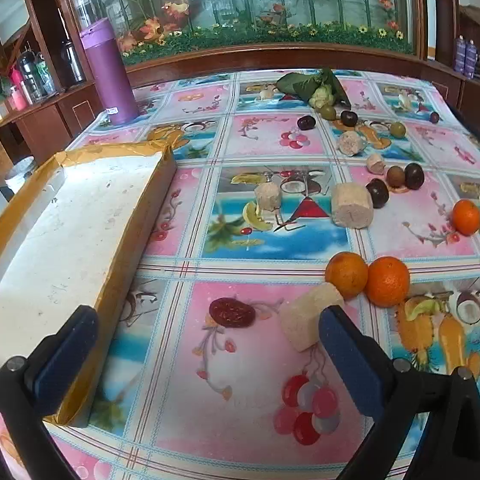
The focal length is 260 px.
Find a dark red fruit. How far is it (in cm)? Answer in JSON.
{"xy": [227, 311], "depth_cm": 16.5}
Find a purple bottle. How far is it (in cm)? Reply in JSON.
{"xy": [113, 87], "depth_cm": 42.6}
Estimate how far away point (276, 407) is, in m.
0.126
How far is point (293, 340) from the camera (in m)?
0.146
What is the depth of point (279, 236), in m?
0.216
